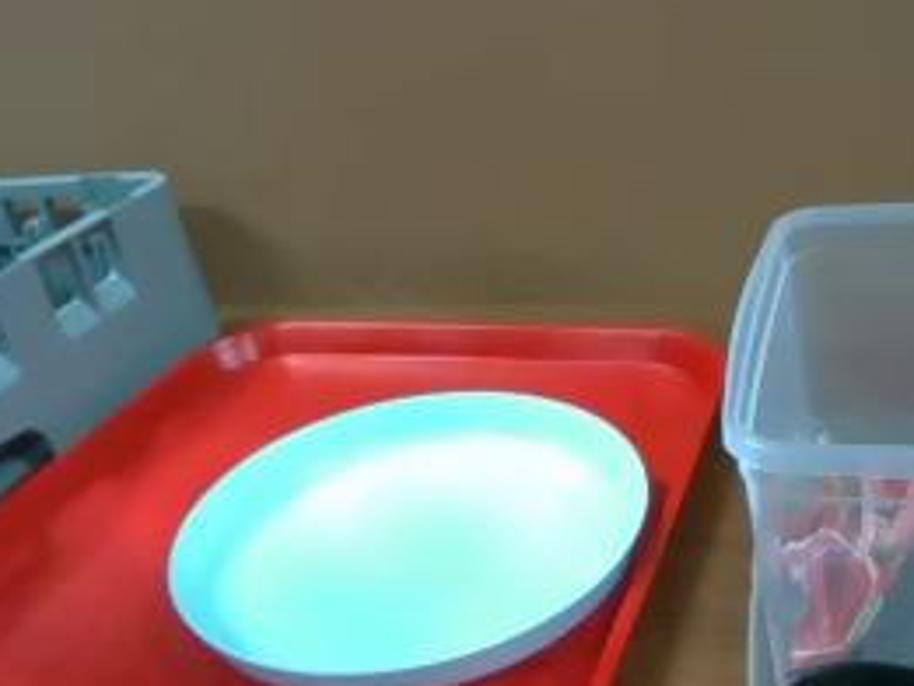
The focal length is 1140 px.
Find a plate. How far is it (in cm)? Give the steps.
Pixel: (407, 544)
Edge pixels: (171, 599), (650, 492)
Size in the image = sqrt((650 - 171)^2 + (599 - 492)^2) = 491 px
Physical size ≈ 18.5 cm
Distance = focal length * physical size / size in the image = 1140 * 18.5 / 491 = 43.0 cm
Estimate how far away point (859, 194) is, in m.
0.568
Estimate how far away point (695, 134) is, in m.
0.578
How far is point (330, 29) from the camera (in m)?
0.609
